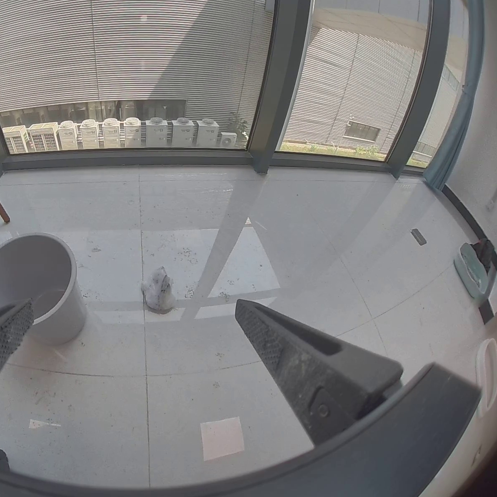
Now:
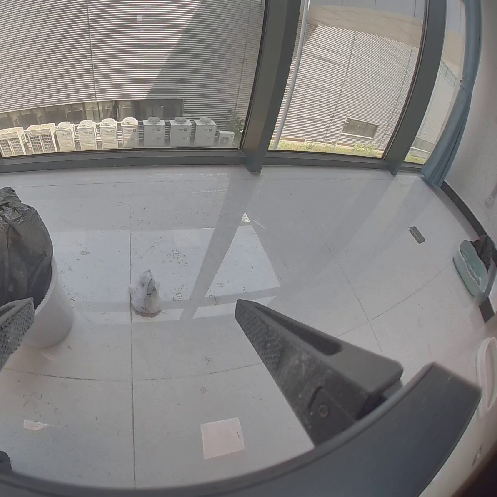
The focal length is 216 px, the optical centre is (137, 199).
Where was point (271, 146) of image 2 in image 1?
[277, 148]
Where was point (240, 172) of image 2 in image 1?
[247, 173]
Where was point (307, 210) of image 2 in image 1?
[312, 211]
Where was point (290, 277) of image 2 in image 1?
[298, 275]
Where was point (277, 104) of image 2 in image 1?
[285, 107]
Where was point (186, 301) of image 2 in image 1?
[198, 298]
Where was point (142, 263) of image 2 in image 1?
[154, 260]
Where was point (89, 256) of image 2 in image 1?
[101, 254]
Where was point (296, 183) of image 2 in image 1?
[302, 185]
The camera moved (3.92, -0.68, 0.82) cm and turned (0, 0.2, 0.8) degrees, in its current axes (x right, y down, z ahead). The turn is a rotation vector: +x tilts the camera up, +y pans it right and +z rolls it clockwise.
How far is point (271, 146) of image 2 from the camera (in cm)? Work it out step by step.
Same point in image 1: (277, 148)
Lens distortion: too large to triangulate
Depth ≈ 110.3 cm
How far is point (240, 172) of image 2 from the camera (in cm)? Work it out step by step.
Same point in image 1: (247, 173)
Lens distortion: too large to triangulate
Depth ≈ 106.6 cm
